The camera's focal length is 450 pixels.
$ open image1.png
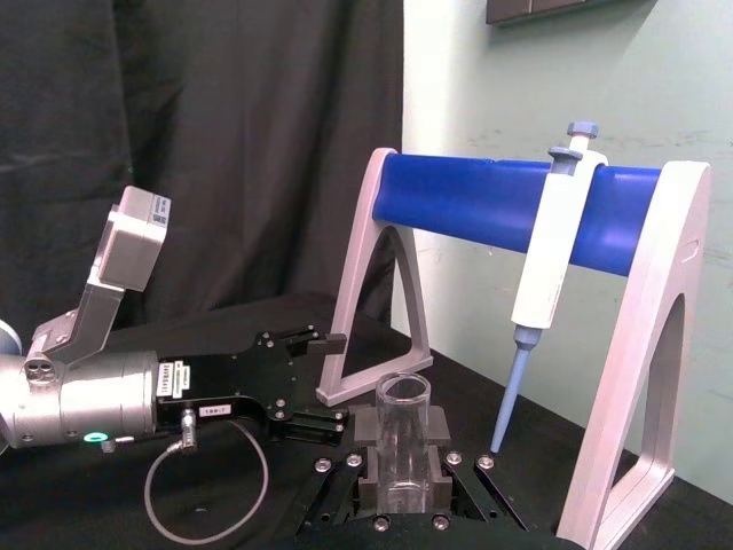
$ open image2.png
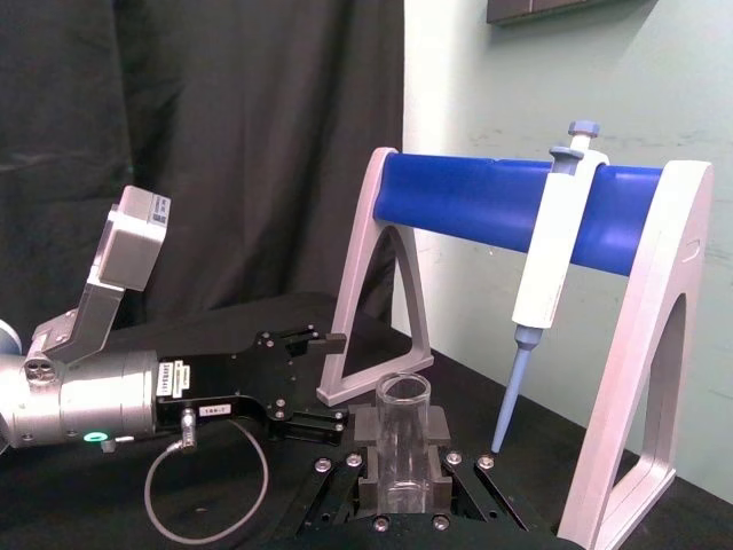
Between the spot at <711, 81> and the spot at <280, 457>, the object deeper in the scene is the spot at <711, 81>.
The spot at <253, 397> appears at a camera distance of 32 centimeters.
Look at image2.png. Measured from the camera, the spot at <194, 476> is 40 centimeters away.
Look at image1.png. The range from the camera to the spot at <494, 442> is 33 centimeters.
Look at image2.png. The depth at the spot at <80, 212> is 65 centimeters.
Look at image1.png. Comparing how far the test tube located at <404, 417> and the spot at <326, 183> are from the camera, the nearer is the test tube located at <404, 417>.
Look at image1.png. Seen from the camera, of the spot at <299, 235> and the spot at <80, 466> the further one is the spot at <299, 235>.
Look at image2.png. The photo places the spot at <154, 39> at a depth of 65 centimeters.
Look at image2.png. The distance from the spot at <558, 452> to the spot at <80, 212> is 70 centimeters.
